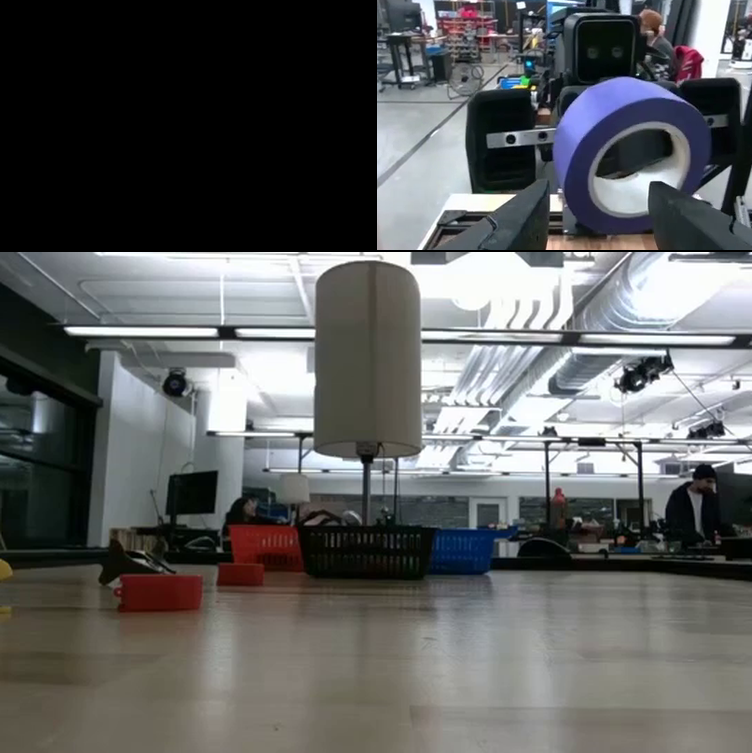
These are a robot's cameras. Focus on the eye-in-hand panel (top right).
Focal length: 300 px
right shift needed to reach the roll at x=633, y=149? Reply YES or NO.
YES
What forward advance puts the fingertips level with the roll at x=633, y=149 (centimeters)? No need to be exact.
3 centimeters
